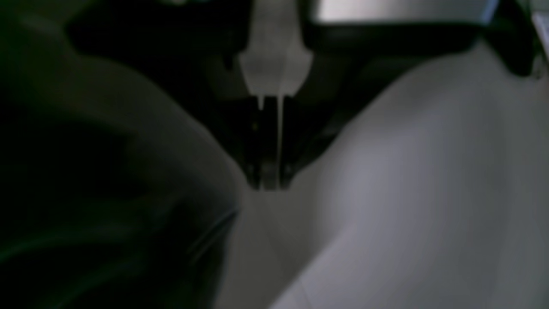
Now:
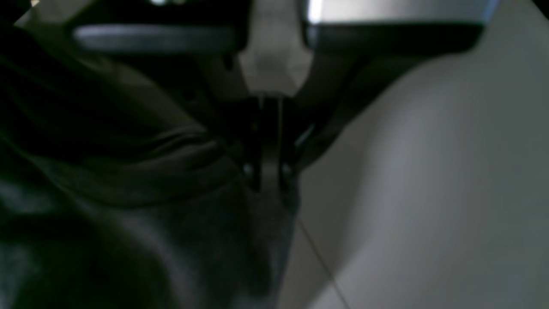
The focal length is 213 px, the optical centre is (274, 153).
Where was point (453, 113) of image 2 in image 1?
[412, 145]
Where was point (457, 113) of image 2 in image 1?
[415, 146]
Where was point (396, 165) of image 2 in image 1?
[364, 185]
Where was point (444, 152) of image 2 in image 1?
[403, 179]
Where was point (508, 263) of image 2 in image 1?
[452, 292]
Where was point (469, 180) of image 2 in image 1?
[421, 208]
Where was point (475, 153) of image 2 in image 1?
[427, 183]
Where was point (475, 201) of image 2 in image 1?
[426, 228]
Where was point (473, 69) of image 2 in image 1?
[431, 110]
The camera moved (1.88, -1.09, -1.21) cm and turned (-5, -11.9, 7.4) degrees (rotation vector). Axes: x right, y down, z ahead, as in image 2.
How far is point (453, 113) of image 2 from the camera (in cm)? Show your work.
Same point in image 1: (412, 145)
Lens distortion: too large to triangulate
Depth ≈ 19.4 cm
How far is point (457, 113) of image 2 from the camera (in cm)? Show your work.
Same point in image 1: (415, 146)
Lens distortion: too large to triangulate
Depth ≈ 19.5 cm
